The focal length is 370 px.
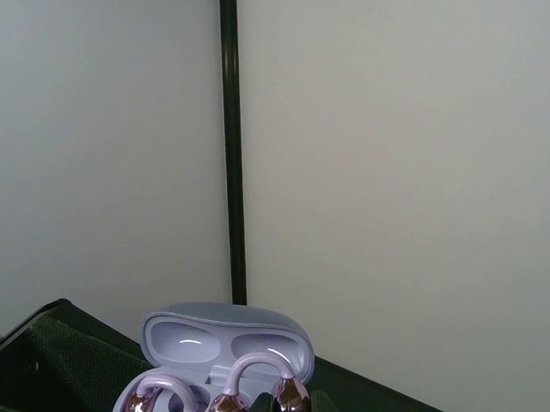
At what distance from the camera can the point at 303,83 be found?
77.4 centimetres

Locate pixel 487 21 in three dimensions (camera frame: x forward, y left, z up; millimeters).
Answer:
(550, -321, 279)

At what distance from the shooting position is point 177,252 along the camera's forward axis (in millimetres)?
850

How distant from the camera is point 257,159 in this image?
89.7 cm

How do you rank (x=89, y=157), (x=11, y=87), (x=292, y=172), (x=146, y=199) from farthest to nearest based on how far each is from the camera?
(x=292, y=172) → (x=146, y=199) → (x=89, y=157) → (x=11, y=87)

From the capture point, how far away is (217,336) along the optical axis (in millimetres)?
127

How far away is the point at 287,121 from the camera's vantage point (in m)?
0.818

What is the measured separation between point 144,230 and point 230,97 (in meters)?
0.371

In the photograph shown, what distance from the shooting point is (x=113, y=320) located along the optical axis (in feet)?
2.446

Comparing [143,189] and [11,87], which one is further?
[143,189]

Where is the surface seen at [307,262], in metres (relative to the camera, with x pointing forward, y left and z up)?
(0.859, -0.075, -0.130)

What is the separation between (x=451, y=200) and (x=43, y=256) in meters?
0.700

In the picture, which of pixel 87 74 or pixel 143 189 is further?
pixel 143 189

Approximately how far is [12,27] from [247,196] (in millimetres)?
559

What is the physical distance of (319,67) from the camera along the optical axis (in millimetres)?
743

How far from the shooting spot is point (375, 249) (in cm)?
74.3

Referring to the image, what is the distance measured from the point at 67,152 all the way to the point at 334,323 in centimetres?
64.2

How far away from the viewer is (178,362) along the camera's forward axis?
12.8 cm

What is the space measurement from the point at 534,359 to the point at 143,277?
0.737 m

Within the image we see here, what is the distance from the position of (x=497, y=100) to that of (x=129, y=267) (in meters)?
0.725

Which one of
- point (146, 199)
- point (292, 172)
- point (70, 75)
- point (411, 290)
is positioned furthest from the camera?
point (292, 172)

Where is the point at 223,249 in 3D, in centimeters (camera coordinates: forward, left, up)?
(96.6, 13.2, -11.2)

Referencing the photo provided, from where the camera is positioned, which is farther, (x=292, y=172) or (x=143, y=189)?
(x=292, y=172)
